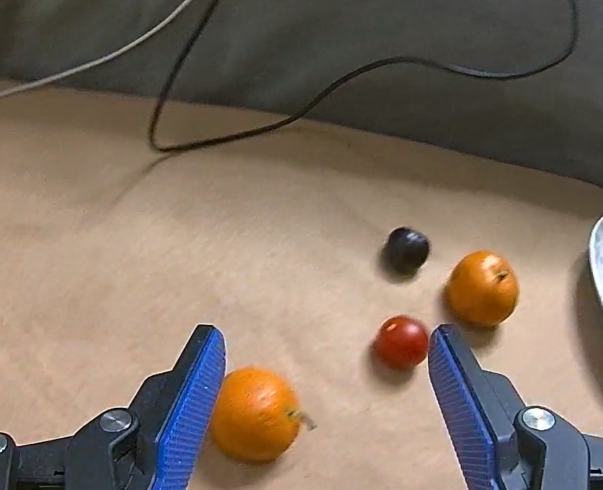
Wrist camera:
Prompt: Distance to the surface at (91,75) exceeds distance to the surface at (85,182) by how much (centimeters)? A rough figure will do. Say it as you would aloud.
Response: four centimetres

Prompt: How far does the camera sit from the surface at (532,88) (centimeters)? A rough figure will do. Say it as you would aloud.
Response: twenty-eight centimetres

Prompt: please estimate depth for the surface at (70,84)
Measure in centimeters. A rough figure will do. Say it as you would aloud.
Response: twenty-seven centimetres

Prompt: Find the real distance, not the image one, between the surface at (85,182) and the surface at (568,101). Measure in centimeters. A rough figure will do. Say it as you would aloud.
Response: thirty-four centimetres

Prompt: Estimate the distance from the camera to the surface at (601,230). Measure in centimeters. A rough figure will do. Say it as you would aloud.
Response: twenty-seven centimetres

Prompt: Next, the distance between the surface at (601,230) and the surface at (91,75). Measure in centimeters. A rough figure will do. Say it as you would aloud.
Response: thirty-eight centimetres

Prompt: Let me know whether the surface at (144,86) is farther from the camera than 64 centimetres.
Response: no

Prompt: Find the distance between the surface at (568,101) and the camera. Measure in centimeters. A rough figure will do. Say it as you would aloud.
Response: twenty-nine centimetres

